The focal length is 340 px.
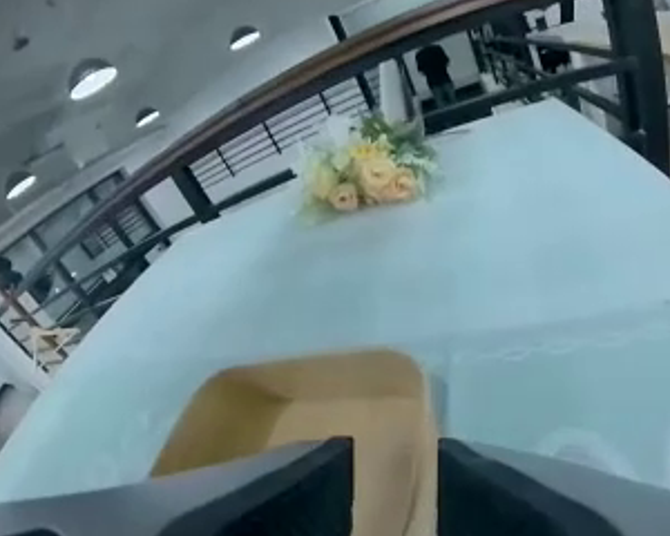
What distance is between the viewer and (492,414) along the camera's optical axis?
154 millimetres

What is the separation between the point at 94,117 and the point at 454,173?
23.963 ft

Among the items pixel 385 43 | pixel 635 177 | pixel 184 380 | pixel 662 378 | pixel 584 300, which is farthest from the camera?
pixel 385 43

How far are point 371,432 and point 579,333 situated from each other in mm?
132

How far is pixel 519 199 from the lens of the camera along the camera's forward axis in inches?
11.71

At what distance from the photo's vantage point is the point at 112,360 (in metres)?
0.48

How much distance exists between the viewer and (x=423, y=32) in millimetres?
588

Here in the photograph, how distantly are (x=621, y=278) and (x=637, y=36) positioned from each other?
68.1 cm

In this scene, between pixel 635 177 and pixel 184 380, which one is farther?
pixel 184 380

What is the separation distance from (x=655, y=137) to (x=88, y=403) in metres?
1.16

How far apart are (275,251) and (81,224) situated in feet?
4.33

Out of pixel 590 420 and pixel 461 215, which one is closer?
pixel 590 420

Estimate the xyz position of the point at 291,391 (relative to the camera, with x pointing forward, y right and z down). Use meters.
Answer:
(0.195, -0.027, 0.073)

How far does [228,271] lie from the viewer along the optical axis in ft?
1.71

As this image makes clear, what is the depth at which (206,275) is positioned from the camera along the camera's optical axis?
1.831 ft

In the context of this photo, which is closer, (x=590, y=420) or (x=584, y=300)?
(x=590, y=420)

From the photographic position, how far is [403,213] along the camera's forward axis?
1.287ft

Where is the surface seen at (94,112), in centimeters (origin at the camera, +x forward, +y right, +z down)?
(540.9, -448.2, -280.7)

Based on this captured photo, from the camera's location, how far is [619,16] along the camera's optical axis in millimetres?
432

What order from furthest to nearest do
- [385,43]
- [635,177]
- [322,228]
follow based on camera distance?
[385,43] > [322,228] > [635,177]

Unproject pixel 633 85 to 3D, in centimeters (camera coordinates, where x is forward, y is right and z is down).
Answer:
(50.7, 62.7, -40.6)

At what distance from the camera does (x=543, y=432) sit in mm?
132

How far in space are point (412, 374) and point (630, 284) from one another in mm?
150
